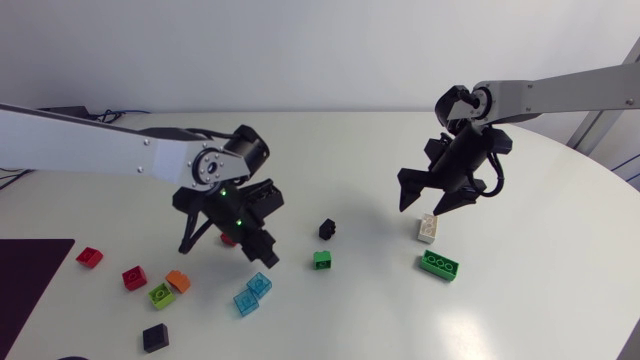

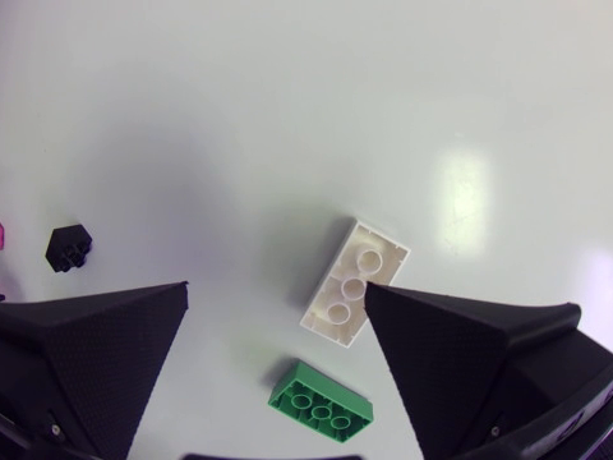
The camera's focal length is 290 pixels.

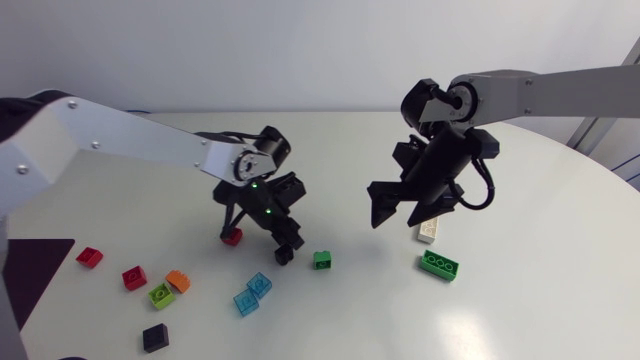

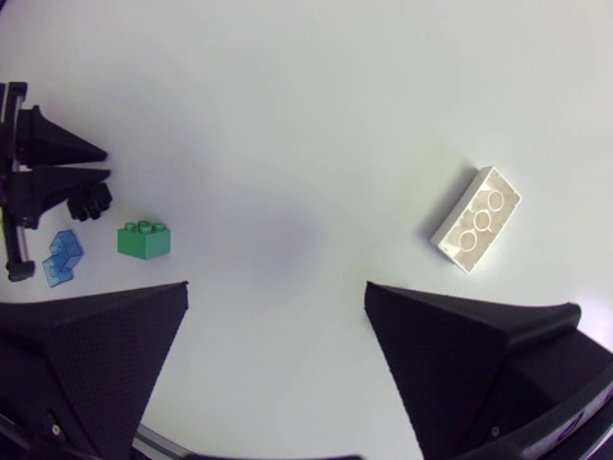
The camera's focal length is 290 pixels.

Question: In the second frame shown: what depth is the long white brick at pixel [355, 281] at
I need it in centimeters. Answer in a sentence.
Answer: From the lens, the long white brick at pixel [355, 281] is about 14.8 cm away.

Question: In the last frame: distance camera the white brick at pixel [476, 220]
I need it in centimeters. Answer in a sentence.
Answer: Measured from the camera, the white brick at pixel [476, 220] is 16.1 cm away.

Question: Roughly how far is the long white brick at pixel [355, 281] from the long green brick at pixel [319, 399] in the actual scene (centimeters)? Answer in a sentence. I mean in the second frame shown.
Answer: The segment joining the long white brick at pixel [355, 281] and the long green brick at pixel [319, 399] has a length of 8.6 cm.

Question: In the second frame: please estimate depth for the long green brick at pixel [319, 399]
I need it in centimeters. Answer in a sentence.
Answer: The camera sees the long green brick at pixel [319, 399] at a depth of 16.6 cm.

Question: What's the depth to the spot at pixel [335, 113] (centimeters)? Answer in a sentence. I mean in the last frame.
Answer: Relative to the camera, the spot at pixel [335, 113] sits at a depth of 18.4 cm.

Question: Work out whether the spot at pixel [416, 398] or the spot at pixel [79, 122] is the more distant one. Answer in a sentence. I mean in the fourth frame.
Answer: Between the spot at pixel [416, 398] and the spot at pixel [79, 122], the one lying at greater depth is the spot at pixel [79, 122].

